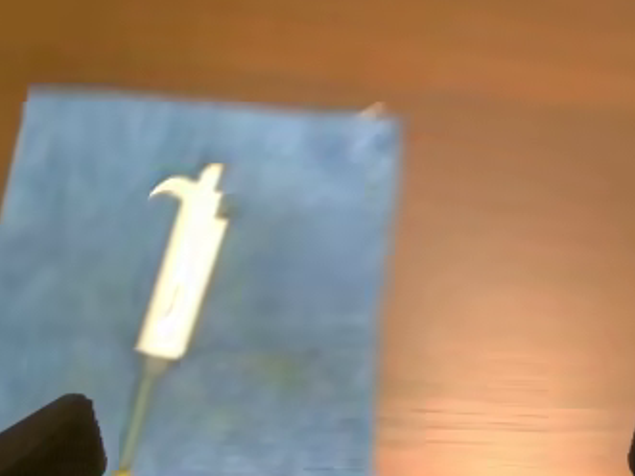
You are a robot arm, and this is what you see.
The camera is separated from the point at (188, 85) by 472 mm.
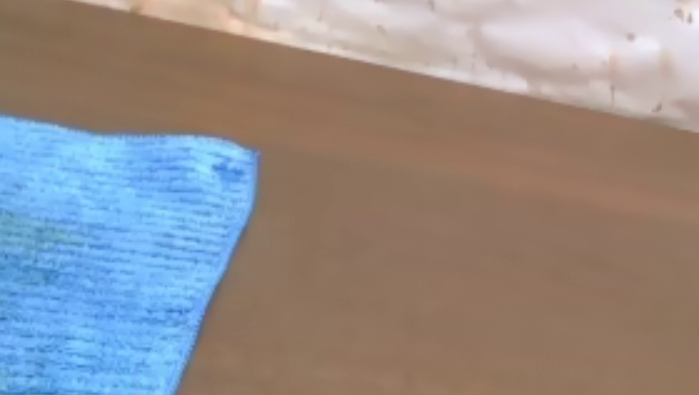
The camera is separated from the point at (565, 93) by 619 mm.
